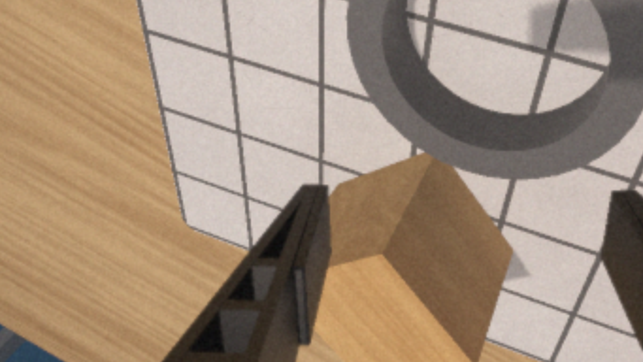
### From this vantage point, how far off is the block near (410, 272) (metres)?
About 0.226 m.

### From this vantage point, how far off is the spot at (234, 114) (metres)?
About 0.306 m.

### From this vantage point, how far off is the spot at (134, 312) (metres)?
About 0.511 m.

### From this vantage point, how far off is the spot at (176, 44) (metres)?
About 0.293 m.

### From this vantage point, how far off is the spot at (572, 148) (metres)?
About 0.200 m.

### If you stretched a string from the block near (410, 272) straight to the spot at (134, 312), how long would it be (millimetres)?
Just about 338 mm.

